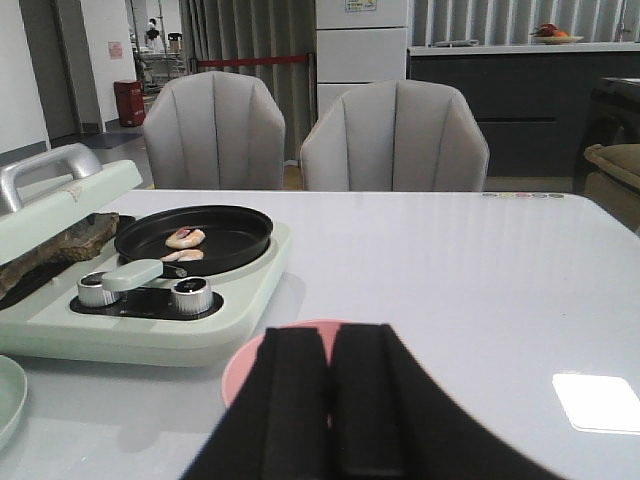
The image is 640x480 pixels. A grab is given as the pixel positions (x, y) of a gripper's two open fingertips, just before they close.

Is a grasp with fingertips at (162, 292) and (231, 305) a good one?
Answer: Yes

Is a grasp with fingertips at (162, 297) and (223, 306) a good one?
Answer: Yes

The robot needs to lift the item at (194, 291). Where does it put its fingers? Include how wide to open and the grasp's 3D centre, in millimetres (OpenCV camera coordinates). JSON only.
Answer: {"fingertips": [[159, 306], [225, 296]], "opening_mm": 54, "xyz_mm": [-104, 61, 414]}

